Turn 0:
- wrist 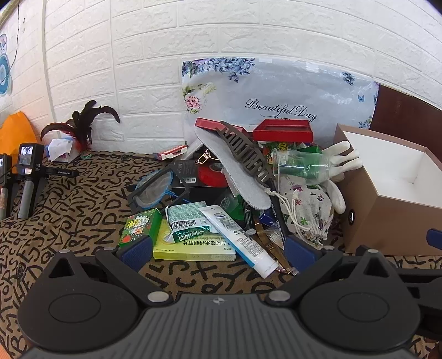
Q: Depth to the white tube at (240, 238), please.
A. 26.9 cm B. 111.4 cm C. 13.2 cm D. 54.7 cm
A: A
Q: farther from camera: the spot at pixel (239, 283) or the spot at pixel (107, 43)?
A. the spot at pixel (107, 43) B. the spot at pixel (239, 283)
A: A
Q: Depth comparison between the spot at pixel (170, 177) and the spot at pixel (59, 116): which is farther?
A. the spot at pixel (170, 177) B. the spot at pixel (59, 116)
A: B
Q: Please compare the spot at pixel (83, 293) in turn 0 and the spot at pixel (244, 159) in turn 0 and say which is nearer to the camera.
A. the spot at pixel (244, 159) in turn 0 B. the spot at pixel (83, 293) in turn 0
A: B
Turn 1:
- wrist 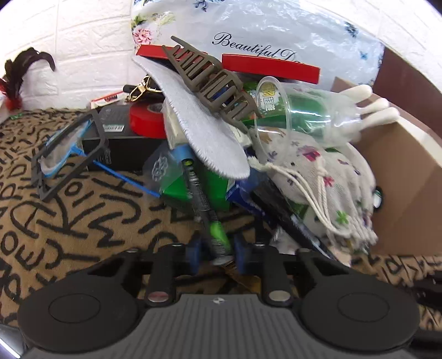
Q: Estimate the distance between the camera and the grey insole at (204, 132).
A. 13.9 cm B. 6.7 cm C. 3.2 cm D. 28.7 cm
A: A
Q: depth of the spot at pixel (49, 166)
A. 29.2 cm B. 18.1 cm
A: B
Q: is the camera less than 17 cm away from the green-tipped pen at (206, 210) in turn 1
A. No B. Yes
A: B
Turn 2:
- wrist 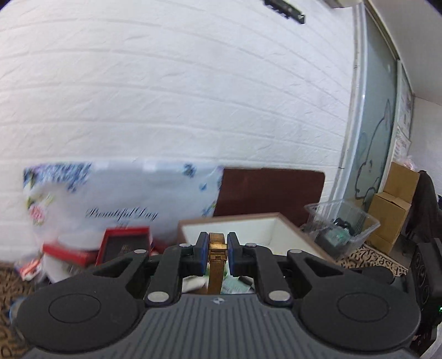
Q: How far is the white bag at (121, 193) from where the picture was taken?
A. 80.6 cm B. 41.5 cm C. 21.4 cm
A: B
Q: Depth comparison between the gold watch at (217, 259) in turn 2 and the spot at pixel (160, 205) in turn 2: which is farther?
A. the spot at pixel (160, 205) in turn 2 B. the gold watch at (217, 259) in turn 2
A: A
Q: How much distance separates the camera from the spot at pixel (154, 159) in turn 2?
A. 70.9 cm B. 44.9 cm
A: B
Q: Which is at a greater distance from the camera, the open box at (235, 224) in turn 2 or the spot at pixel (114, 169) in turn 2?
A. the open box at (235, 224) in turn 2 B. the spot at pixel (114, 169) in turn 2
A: A
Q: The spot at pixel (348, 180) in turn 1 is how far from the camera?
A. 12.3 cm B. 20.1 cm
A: A
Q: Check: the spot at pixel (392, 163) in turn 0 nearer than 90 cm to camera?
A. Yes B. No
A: A
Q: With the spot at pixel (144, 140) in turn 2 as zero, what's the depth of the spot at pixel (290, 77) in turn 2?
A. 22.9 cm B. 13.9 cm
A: B
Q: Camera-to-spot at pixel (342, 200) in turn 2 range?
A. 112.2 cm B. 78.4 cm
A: B
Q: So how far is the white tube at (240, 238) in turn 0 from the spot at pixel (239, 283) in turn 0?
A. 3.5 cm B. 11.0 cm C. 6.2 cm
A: C
